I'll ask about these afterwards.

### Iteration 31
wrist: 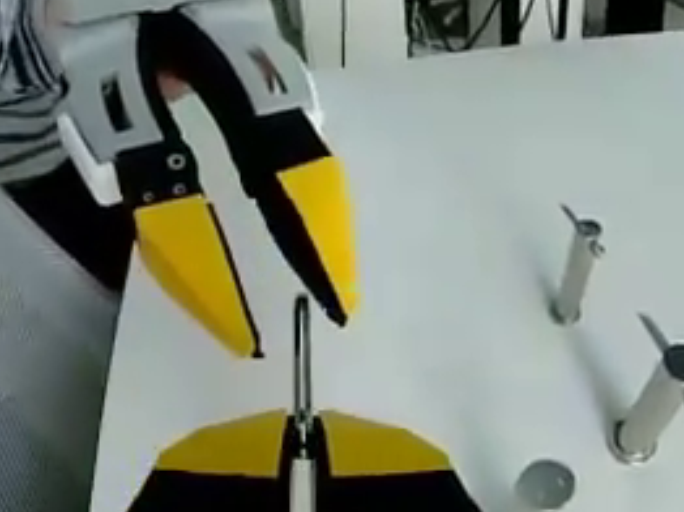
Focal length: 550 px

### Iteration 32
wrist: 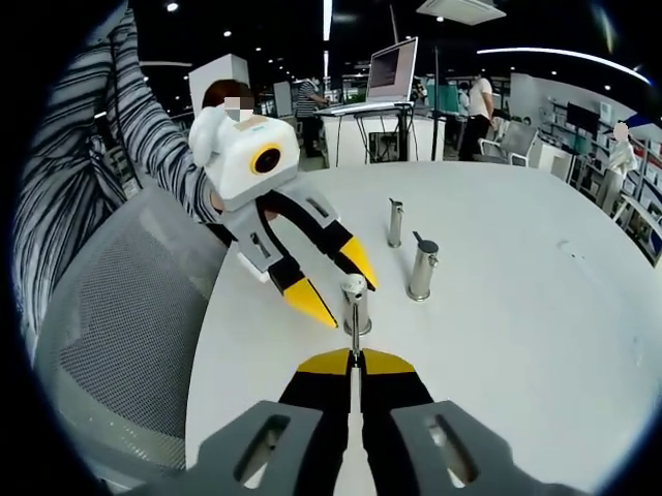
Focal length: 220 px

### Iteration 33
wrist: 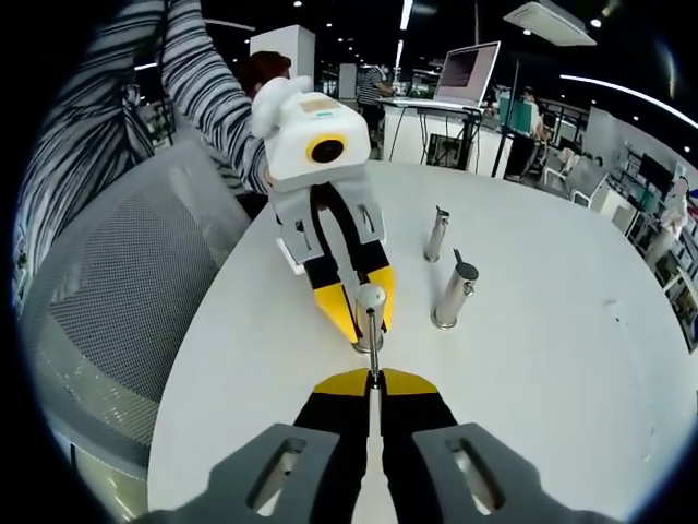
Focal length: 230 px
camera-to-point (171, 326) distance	19.8 centimetres.
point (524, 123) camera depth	112.6 centimetres.
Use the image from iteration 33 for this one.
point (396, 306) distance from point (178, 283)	26.8 centimetres.
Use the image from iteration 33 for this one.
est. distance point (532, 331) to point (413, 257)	16.7 centimetres.
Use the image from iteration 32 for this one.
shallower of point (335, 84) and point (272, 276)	Point (272, 276).
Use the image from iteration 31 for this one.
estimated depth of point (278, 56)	18.3 centimetres.
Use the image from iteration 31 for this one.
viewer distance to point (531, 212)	35.9 centimetres.
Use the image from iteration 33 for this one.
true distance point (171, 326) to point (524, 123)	201.4 centimetres.
